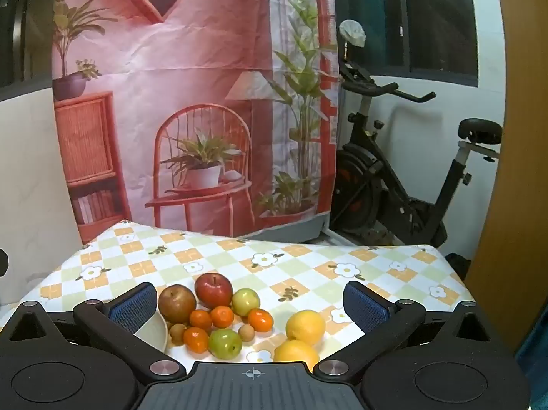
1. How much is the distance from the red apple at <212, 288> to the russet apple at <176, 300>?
About 67 millimetres.
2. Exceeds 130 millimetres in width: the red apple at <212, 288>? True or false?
False
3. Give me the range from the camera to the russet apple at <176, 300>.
About 450 millimetres from the camera.
